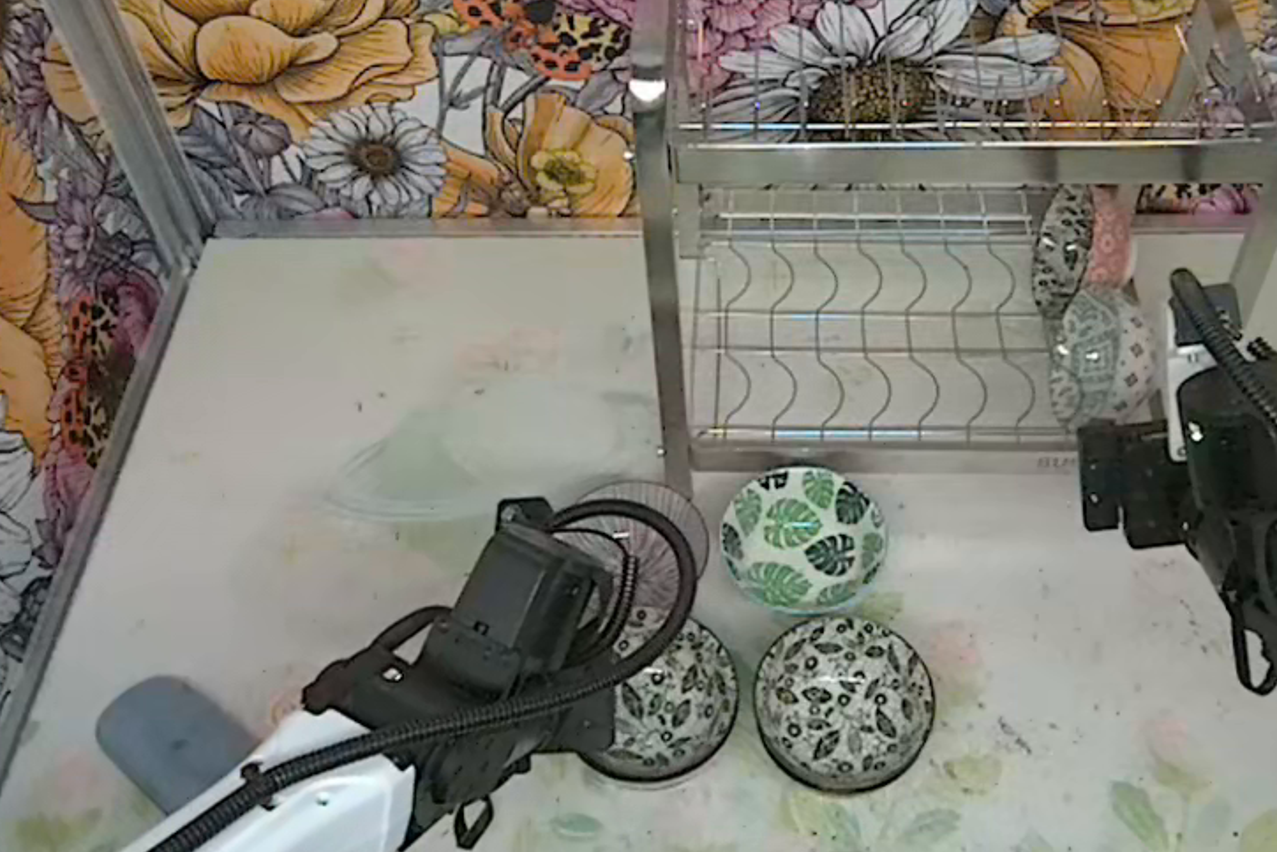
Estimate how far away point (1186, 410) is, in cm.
63.0
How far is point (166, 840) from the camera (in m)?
0.49
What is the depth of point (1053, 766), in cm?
92.1
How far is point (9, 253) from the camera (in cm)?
97.7
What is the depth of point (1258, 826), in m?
0.89
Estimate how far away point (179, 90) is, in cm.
113.9
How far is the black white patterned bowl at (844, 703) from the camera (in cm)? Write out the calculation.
Physical size: about 12.1 cm
Edge pixels: (752, 703), (937, 703)
Size in the image = 937 - 752 = 185 px
Focal length: about 1340 px
Depth = focal length * physical size / size in the image = 1340 * 12.1 / 185 = 87.6 cm
